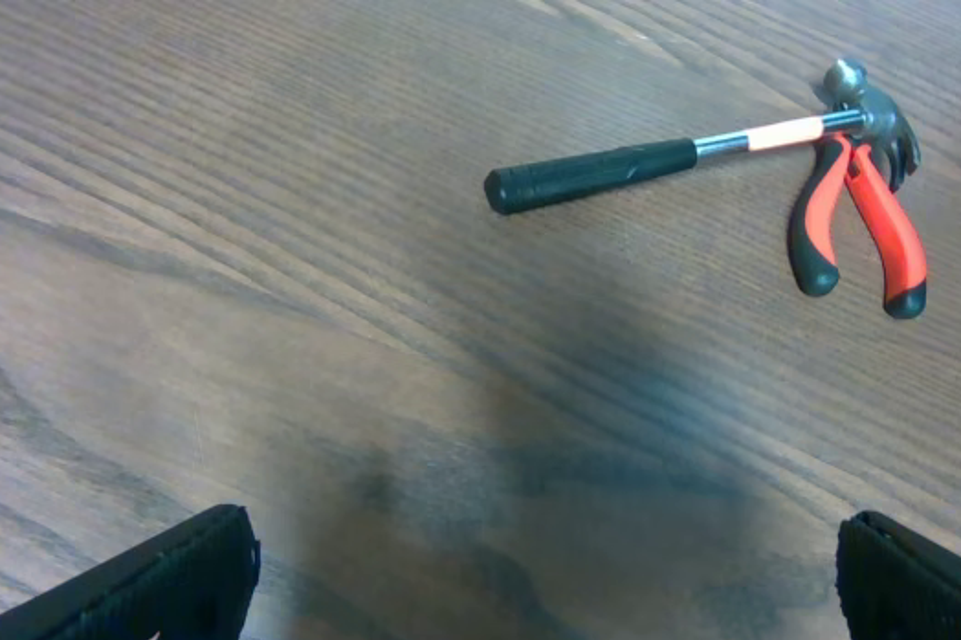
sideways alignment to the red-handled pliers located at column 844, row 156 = 12 centimeters right.
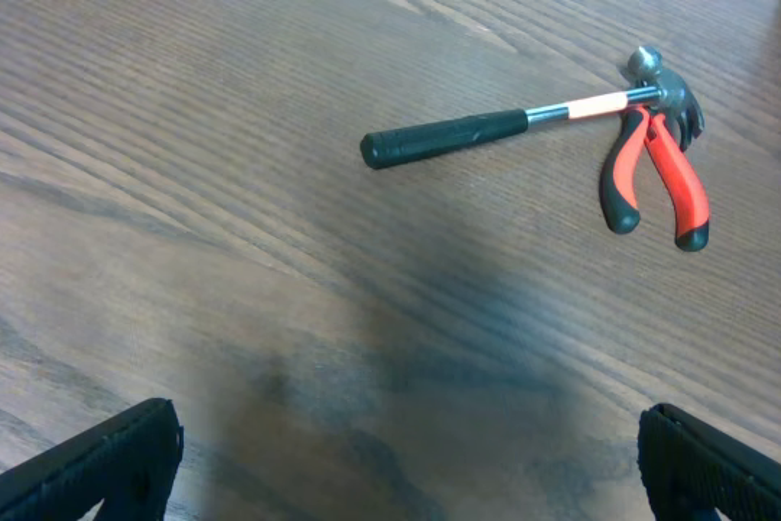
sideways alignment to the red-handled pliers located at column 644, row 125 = 12 centimeters right.
